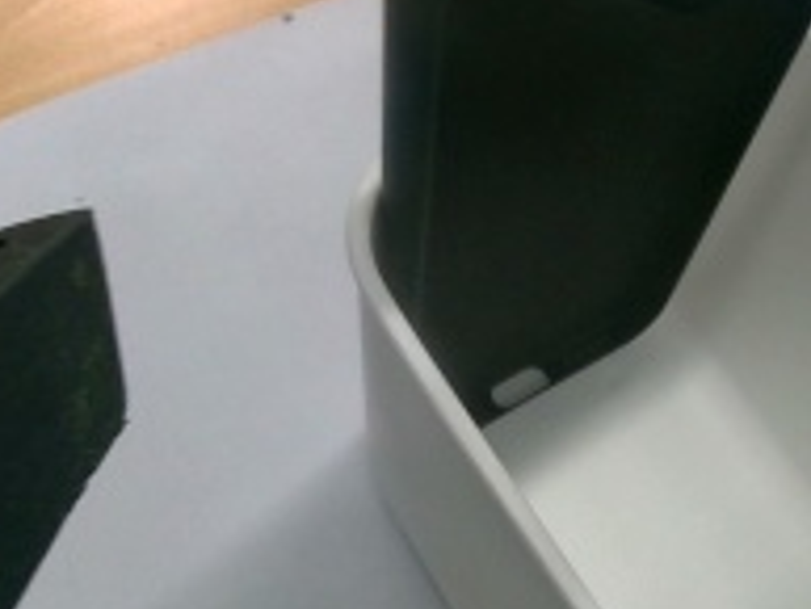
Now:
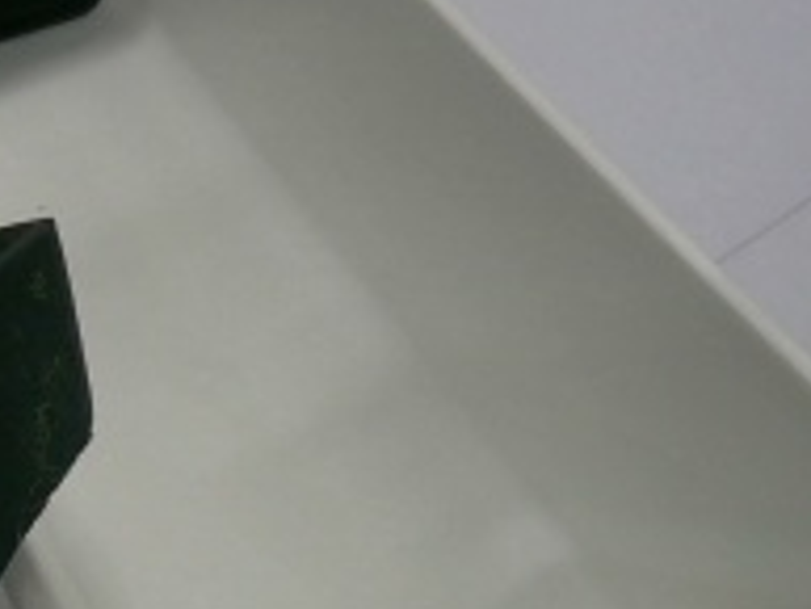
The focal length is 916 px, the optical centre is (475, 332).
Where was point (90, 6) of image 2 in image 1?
[636, 333]
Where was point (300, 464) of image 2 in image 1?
out of view
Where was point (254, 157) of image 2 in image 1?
out of view
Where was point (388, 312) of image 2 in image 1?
out of view
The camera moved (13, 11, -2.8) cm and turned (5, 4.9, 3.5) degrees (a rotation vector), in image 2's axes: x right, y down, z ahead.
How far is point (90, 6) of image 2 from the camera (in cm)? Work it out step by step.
Match in image 1: (636, 333)
Lens distortion: small
Without the rotation = (636, 333) rotated by (-5, -4.9, -3.5) degrees = (559, 405)
Disparity in x = 559 - 90 = 469 px
Pixels from centre = 559 - 475 = 84 px
Depth = (focal length × move right - pixels from centre × move ahead) / disparity = (916 × 13 - 84 × (-2.8)) / 469 = (11908 - (-235.2)) / 469 = 12143.2 / 469 = 25.9 cm
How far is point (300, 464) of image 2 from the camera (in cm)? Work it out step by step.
Match in image 1: out of view, so can't triangulate
Estimated depth ≈ 20.1 cm
